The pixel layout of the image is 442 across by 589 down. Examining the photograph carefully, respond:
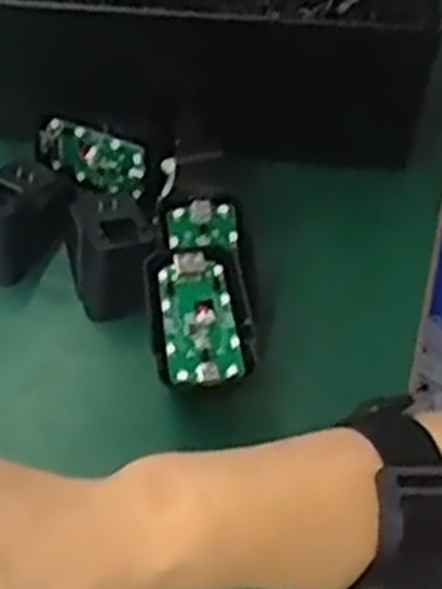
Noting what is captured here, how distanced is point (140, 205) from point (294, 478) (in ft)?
0.705

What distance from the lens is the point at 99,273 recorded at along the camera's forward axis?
451 mm

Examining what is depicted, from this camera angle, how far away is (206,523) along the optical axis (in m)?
0.288

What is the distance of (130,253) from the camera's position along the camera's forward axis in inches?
17.49

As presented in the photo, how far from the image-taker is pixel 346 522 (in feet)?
1.020

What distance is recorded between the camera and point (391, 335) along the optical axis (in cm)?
46.5

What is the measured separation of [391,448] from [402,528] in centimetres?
2.9

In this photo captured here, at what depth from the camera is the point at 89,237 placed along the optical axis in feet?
1.479

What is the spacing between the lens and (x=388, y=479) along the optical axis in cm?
31.0

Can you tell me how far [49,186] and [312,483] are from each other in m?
0.231

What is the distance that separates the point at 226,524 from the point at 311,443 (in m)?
0.057

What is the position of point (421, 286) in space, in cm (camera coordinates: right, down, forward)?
(9.9, -0.3, 48.4)

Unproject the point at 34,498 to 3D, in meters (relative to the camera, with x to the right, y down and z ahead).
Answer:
(-0.058, 0.063, 0.287)

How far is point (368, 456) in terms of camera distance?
1.056ft

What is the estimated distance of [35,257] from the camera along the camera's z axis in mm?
481

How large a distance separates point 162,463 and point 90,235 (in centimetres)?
16.4

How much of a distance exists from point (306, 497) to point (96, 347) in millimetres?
176

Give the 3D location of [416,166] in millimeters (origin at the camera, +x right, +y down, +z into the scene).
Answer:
(102, -66, 517)
